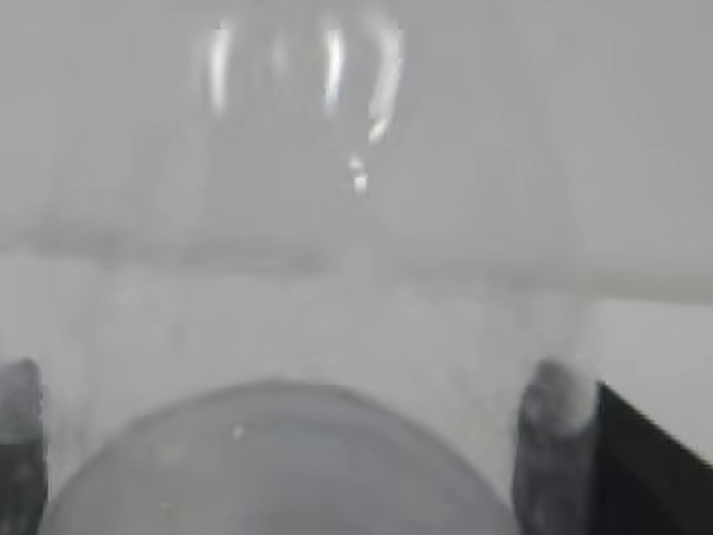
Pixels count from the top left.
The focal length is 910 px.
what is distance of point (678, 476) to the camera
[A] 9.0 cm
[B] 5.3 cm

A

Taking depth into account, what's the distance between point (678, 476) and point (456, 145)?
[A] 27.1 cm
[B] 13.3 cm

A

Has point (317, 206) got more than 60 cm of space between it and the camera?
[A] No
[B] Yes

A

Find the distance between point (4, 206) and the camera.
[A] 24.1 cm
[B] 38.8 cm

B

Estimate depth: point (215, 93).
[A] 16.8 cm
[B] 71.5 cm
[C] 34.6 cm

C

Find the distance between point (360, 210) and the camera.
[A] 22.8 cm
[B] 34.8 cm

B

